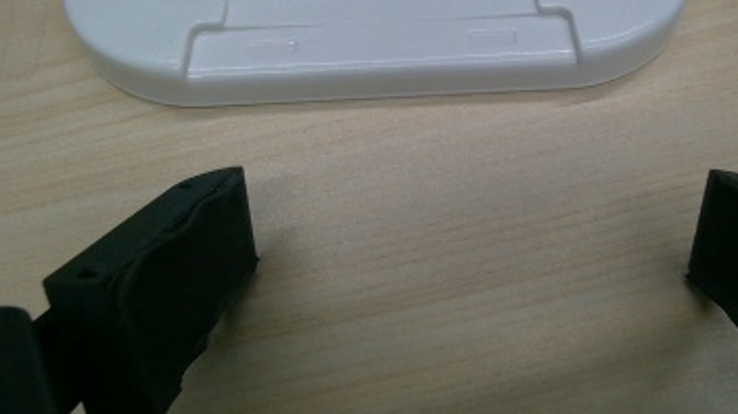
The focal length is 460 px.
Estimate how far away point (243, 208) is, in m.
0.08
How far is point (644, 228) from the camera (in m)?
0.10
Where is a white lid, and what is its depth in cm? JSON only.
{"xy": [373, 1], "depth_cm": 12.1}
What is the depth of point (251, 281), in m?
0.10
